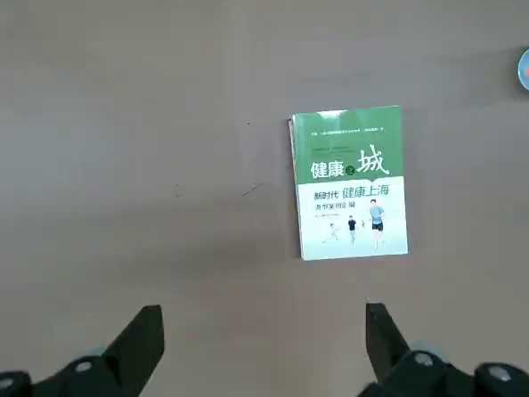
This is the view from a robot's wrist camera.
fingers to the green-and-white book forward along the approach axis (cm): 40.7
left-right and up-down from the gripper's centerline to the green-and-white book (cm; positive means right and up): [11.2, 0.9]
